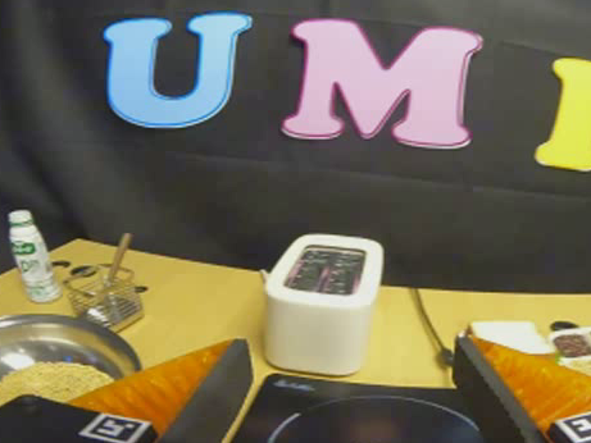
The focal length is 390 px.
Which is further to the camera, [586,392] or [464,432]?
[464,432]

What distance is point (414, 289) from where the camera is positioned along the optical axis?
2.174 ft

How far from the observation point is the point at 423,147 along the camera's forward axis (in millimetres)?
659

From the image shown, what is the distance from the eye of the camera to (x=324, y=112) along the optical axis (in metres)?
0.67

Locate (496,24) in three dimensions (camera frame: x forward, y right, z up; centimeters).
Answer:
(54.3, 35.1, 41.0)

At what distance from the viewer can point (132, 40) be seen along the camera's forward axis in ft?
2.29

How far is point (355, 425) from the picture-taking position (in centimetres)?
31.6

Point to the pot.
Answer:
[23, 355]

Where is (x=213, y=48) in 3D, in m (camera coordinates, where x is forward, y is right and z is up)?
(0.672, -0.172, 0.379)

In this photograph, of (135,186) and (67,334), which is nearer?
(67,334)

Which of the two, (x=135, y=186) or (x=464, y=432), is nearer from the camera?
(x=464, y=432)

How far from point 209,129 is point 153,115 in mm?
143

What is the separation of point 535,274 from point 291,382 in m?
0.60

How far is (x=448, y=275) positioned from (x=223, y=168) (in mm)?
514

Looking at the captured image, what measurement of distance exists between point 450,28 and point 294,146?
38.4 cm

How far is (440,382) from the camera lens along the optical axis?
41.5 centimetres

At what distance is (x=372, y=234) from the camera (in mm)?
740

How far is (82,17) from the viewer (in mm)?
681

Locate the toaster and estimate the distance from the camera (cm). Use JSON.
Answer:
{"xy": [322, 304], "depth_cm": 38.9}
